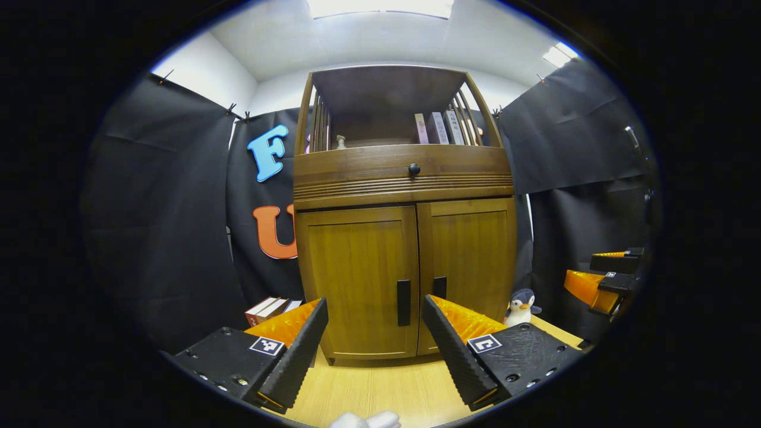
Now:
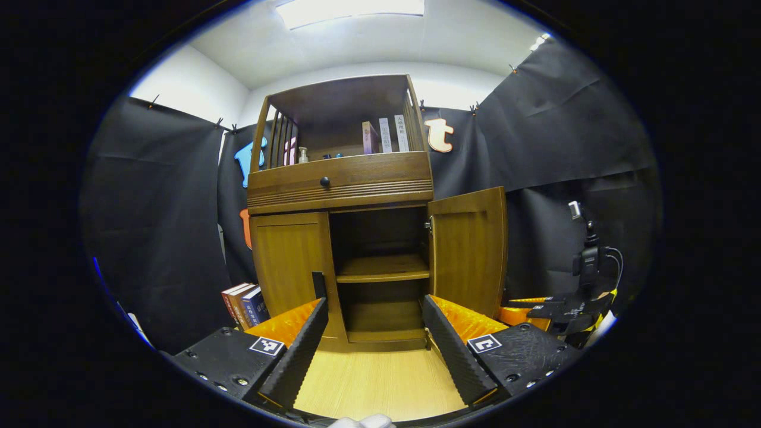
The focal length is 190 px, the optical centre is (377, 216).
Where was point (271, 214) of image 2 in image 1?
[331, 210]
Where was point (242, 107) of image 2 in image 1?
[251, 97]
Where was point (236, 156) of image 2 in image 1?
[250, 146]
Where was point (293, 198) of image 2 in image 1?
[367, 188]
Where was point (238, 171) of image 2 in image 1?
[251, 163]
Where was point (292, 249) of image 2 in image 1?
[363, 255]
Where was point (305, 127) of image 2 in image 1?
[339, 116]
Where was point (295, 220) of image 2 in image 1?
[370, 216]
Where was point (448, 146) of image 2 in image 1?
hidden
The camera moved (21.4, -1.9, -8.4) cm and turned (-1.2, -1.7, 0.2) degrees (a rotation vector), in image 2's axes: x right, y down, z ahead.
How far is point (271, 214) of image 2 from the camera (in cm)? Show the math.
Same point in image 1: (331, 210)
Lens distortion: too large to triangulate
Depth ≈ 47.8 cm
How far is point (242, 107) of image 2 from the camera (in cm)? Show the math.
Same point in image 1: (251, 97)
Lens distortion: too large to triangulate
Depth ≈ 110.3 cm
